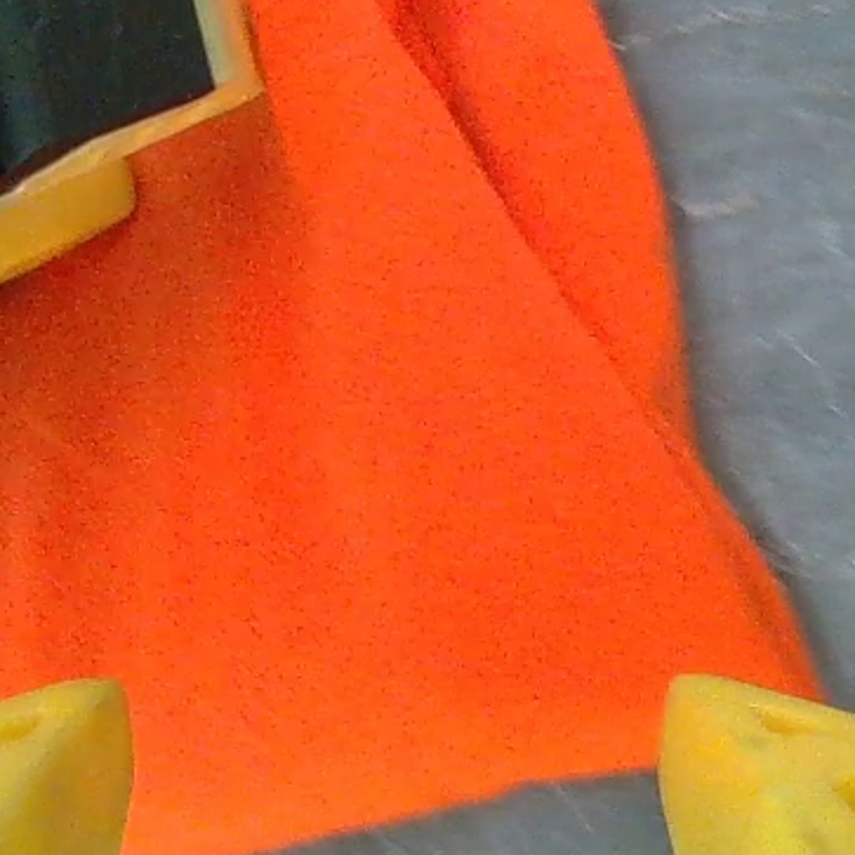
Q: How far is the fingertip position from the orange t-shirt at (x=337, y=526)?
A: Approximately 8.8 cm.
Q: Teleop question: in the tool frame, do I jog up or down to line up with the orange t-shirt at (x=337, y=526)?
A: Down.
